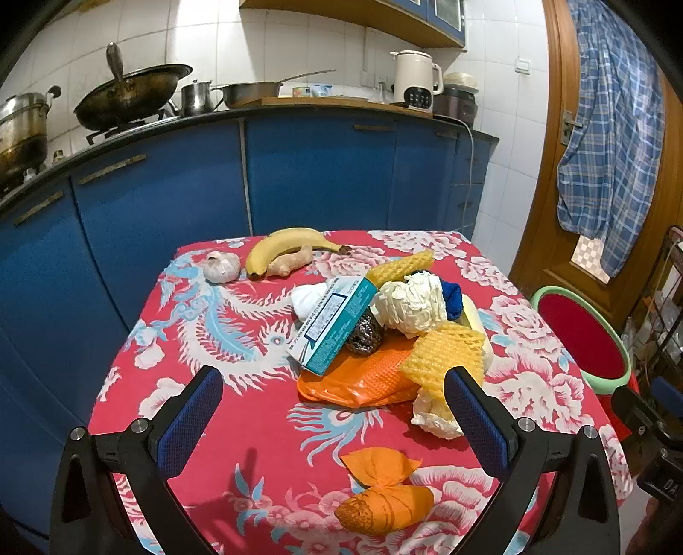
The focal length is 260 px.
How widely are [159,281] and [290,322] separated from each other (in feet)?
0.799

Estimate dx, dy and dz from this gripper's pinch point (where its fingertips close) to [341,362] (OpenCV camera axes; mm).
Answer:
(6, 29, 104)

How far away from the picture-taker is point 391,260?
0.404 meters

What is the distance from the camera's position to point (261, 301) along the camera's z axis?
319mm

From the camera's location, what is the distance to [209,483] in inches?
5.58

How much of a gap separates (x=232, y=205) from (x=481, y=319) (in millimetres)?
532

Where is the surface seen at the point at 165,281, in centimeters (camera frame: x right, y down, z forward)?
(-26.4, -1.8, 35.0)

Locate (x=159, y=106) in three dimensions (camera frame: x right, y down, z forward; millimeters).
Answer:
(-486, -517, 467)

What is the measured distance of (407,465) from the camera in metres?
0.156

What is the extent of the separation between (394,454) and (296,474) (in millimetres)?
73

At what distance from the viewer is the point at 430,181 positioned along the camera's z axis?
0.898m

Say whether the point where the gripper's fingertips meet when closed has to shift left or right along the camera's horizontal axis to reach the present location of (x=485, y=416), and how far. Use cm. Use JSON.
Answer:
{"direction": "right", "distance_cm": 5.1}

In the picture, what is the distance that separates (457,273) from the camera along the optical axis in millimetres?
380

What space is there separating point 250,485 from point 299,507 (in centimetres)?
3.9

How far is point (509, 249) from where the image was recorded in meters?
1.213

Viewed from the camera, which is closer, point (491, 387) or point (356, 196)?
point (491, 387)

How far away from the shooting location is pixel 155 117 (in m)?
0.482

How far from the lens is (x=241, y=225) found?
1.886 feet

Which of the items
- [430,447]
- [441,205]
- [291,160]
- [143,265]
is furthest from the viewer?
[441,205]

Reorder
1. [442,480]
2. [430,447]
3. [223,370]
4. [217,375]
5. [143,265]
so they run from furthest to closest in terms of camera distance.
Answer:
[143,265], [223,370], [430,447], [442,480], [217,375]

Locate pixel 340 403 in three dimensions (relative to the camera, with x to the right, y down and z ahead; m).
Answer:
(0.004, 0.088, 0.197)

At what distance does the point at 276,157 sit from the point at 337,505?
618mm

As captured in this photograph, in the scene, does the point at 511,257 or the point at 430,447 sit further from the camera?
the point at 511,257

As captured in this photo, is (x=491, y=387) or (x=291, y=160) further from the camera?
(x=291, y=160)

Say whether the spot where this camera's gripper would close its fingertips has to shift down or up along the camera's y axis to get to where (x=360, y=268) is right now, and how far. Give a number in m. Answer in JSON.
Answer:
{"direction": "up", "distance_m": 0.070}

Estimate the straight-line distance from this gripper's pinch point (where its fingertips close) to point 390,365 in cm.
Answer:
8.8

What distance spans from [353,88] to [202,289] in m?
1.224
